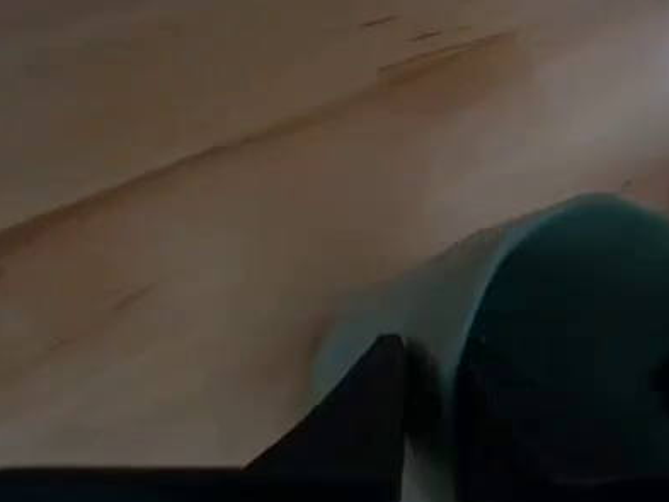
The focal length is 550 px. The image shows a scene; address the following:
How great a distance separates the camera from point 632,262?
5.20 inches

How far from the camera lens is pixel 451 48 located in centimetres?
22.4

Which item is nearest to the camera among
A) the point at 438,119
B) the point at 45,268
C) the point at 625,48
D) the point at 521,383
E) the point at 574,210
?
the point at 521,383

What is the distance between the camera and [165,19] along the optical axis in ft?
0.585

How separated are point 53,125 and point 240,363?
90mm

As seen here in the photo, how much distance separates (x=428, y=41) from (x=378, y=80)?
0.030 meters

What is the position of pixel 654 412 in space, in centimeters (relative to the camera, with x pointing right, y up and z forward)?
(8.4, -4.2, 13.6)

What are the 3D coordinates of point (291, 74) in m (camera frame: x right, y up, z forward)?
(-0.014, 0.061, 0.195)

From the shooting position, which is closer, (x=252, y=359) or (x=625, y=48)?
(x=252, y=359)

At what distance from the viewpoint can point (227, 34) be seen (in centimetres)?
18.6

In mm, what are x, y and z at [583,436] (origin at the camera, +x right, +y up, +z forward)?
(30, -22, 63)

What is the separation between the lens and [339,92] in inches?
7.95

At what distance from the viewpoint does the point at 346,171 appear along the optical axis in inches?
7.92

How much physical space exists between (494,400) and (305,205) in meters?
0.130

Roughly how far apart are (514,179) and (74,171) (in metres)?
0.168

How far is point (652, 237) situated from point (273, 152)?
4.73 inches

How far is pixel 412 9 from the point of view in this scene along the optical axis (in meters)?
0.217

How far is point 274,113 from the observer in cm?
19.1

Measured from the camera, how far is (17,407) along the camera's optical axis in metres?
0.157

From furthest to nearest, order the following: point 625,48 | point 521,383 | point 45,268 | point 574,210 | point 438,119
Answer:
point 625,48 → point 438,119 → point 45,268 → point 574,210 → point 521,383

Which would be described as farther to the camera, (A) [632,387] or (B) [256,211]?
(B) [256,211]

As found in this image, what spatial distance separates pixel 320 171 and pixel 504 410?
0.455 ft
